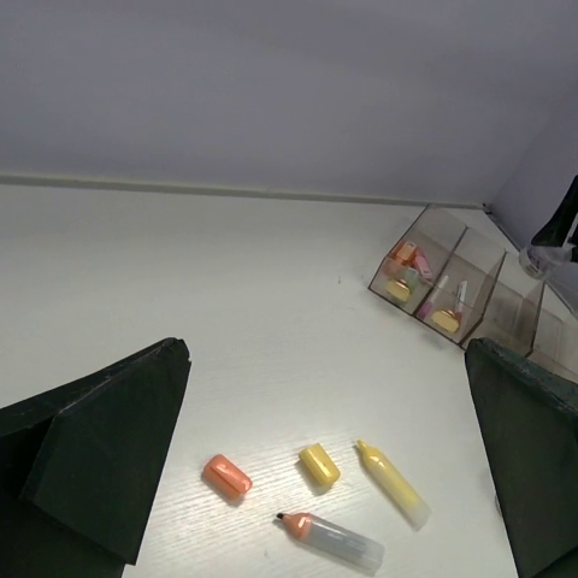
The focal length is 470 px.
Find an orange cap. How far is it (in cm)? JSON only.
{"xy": [229, 481], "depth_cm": 41.3}
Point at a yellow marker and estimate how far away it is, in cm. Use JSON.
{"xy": [377, 464], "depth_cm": 48.3}
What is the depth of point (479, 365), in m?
0.14
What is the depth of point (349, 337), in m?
0.61
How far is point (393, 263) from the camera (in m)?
0.66
